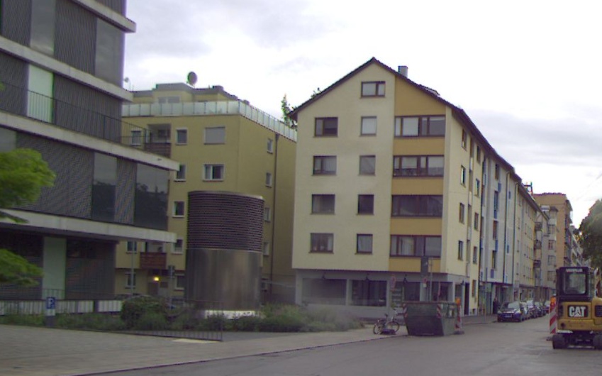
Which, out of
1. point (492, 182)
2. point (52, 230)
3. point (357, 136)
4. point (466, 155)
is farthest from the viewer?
point (492, 182)

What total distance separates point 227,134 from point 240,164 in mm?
2395

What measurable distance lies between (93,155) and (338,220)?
68.8 feet

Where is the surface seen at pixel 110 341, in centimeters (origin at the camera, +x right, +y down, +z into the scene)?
(-445, 353, 1744)

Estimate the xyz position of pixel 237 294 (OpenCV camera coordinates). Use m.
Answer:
(-2.72, 4.52, 31.57)

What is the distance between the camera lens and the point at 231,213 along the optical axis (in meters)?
31.9

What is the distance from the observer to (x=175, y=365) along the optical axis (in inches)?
530

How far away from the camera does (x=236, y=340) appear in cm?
1956

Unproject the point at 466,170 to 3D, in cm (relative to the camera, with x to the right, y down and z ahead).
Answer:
(1356, -152, 5675)

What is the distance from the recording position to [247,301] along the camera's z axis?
31.8 m

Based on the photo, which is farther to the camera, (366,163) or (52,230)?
(366,163)

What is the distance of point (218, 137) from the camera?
5685 centimetres

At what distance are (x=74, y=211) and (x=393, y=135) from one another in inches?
952

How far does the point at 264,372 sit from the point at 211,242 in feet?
65.1

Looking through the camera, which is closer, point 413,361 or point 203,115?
point 413,361

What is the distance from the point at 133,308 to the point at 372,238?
77.8ft

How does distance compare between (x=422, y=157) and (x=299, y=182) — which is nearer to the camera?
(x=422, y=157)

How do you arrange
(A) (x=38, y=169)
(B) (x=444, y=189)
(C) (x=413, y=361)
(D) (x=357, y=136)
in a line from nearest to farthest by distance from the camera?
(C) (x=413, y=361)
(A) (x=38, y=169)
(B) (x=444, y=189)
(D) (x=357, y=136)

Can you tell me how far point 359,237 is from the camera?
167ft

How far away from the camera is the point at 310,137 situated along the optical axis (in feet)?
175

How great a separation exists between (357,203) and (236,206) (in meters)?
20.8

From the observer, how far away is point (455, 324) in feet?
104

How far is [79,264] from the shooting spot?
37.4 meters
